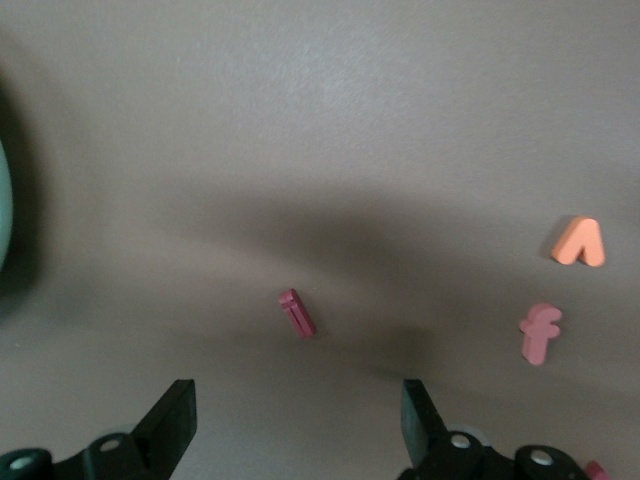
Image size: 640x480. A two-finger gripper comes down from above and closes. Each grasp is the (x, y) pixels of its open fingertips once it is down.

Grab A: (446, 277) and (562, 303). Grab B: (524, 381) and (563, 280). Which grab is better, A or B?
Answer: B

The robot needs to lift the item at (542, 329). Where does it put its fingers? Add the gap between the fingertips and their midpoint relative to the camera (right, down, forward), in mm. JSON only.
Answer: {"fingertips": [[479, 315], [591, 344]], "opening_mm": 64, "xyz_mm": [115, 46, 207]}

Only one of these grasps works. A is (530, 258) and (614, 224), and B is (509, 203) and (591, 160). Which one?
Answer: A

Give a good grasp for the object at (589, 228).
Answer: [[555, 282], [602, 198]]

